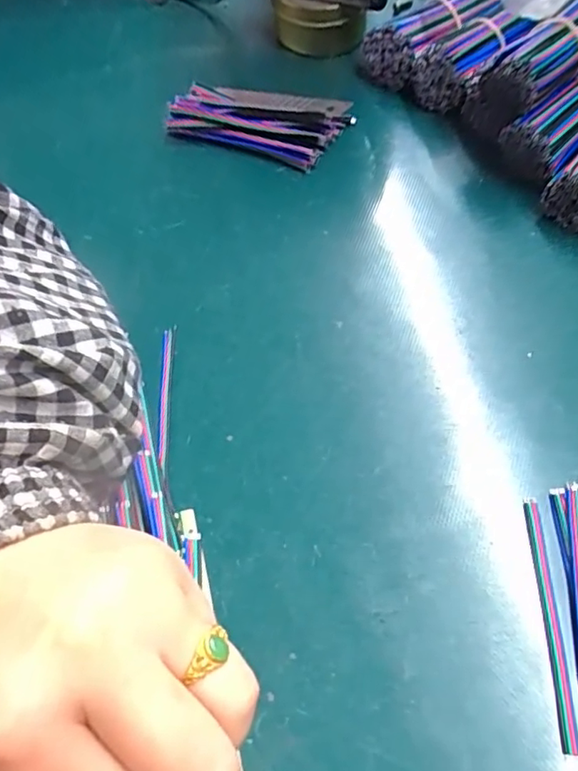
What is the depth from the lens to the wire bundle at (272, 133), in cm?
34.6
